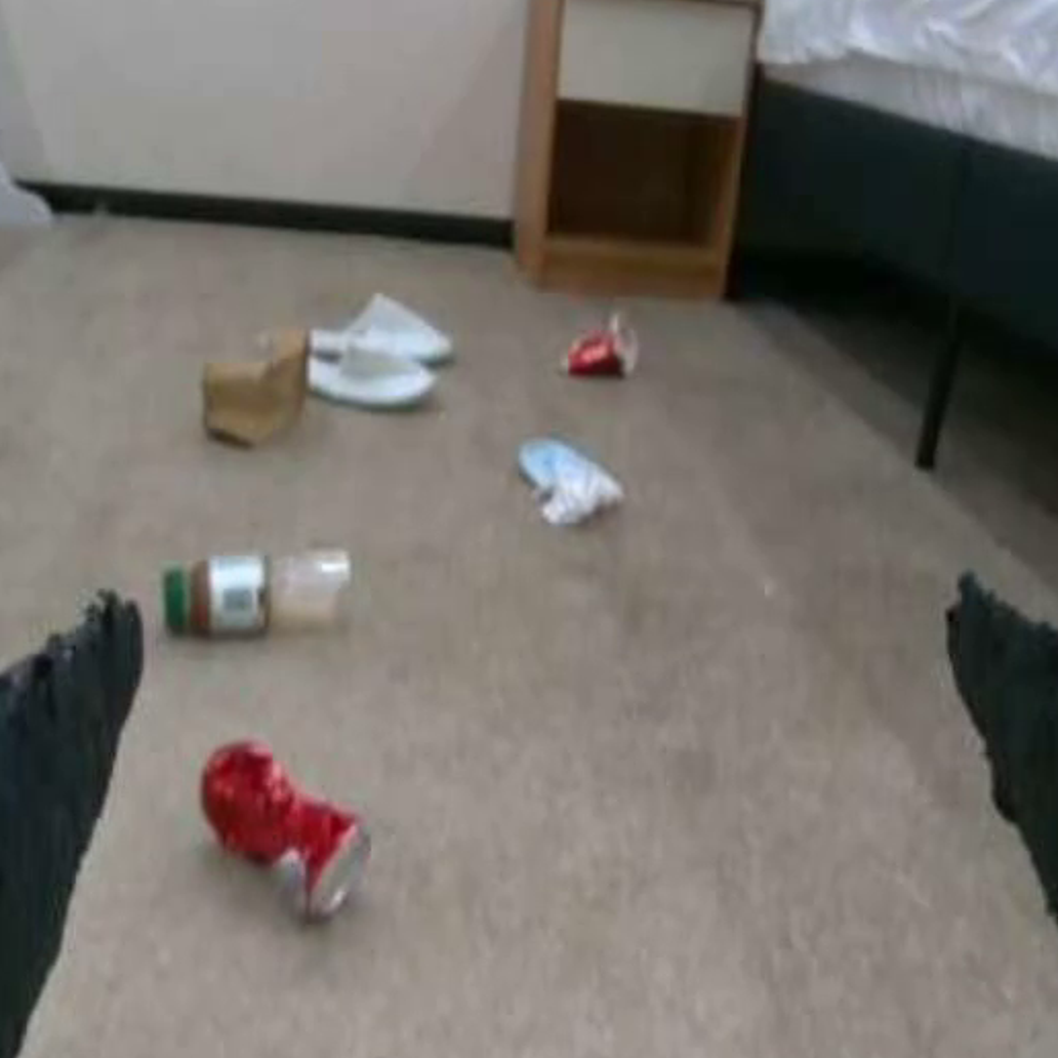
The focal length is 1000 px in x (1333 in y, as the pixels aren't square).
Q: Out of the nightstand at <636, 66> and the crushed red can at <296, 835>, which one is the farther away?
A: I'd go with the nightstand.
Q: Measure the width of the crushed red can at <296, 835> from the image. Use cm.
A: The crushed red can at <296, 835>: about 6.1 cm.
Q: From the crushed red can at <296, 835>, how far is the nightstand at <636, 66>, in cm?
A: Estimated: 158.3 cm.
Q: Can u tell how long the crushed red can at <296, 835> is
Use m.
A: Maybe 0.119 m.
